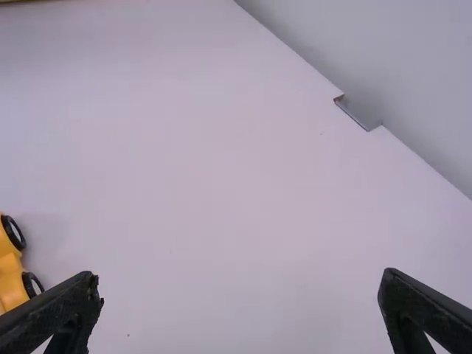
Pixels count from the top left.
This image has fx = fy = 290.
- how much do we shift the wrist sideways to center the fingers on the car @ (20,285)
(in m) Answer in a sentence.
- The lateral move that lines the hand up with the car @ (20,285) is 0.130 m left.
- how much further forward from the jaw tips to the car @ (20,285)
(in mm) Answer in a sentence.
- Along the gripper's pointing direction, the car @ (20,285) lies ahead of the fingertips by 55 mm.
